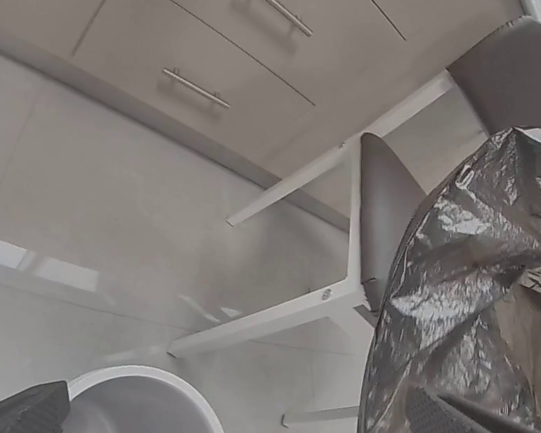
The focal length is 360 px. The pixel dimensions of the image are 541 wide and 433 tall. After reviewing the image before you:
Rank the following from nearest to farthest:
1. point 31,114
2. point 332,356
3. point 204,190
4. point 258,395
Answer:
point 31,114 < point 258,395 < point 204,190 < point 332,356

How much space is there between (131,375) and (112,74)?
0.554 meters

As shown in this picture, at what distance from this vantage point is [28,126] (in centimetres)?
59.6

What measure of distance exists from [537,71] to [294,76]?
43.5 centimetres

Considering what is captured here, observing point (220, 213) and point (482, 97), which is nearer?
point (482, 97)

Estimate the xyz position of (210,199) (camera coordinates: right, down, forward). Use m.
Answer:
(-0.148, -0.043, 0.892)

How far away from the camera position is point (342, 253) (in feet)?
4.197

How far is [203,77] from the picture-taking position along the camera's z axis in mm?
664

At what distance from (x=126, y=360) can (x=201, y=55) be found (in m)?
0.561

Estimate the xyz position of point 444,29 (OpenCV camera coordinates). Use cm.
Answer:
(32.4, -33.8, 59.3)

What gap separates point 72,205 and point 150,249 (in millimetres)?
177

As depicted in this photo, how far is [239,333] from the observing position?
1.741 feet

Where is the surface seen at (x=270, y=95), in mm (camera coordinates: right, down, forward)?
(2, -244, 714)

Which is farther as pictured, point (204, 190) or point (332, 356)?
point (332, 356)

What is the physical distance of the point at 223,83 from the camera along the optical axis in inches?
26.75

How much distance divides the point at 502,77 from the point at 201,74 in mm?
530

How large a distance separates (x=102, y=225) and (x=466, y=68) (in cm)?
69.7

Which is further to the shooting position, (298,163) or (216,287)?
(298,163)

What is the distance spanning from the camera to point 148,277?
0.678 m

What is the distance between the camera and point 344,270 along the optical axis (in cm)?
124.6

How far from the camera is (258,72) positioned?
2.176 ft

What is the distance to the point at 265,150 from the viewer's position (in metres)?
0.861

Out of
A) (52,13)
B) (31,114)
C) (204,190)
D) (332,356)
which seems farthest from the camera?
(332,356)
